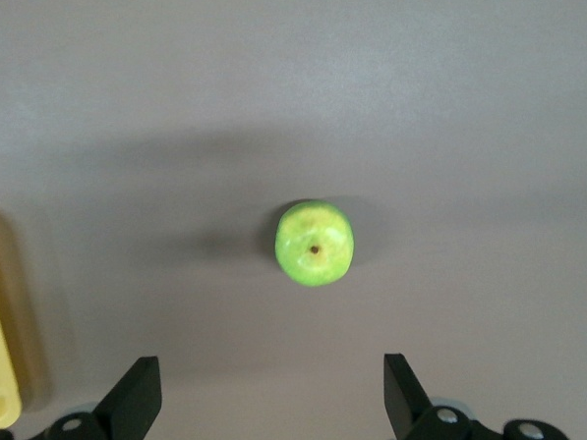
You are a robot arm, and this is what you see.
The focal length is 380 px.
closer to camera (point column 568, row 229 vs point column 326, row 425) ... Point column 568, row 229.
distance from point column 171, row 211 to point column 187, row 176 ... 1.7 inches.
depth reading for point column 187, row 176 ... 15.3 inches.
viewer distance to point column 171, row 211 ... 15.7 inches.
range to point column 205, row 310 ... 17.0 inches.
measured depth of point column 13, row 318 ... 17.1 inches.
